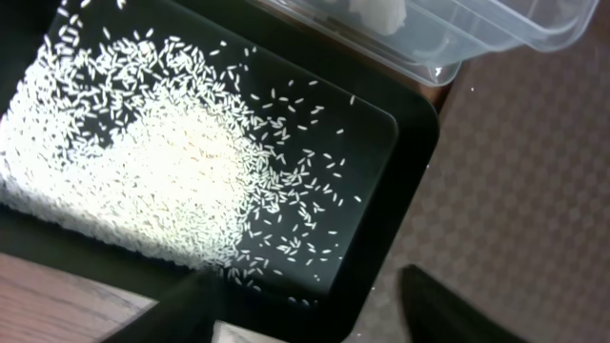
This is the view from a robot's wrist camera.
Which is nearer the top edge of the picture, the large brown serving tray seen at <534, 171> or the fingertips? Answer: the large brown serving tray seen at <534, 171>
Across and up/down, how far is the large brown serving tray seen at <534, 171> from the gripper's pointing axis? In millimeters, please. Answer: right by 202 mm, down by 48 mm
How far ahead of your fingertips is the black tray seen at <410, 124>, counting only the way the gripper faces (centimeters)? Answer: 15.4 cm
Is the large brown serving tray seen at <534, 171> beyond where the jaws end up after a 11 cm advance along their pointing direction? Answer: yes
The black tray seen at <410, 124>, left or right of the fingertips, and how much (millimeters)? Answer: right by 78 mm
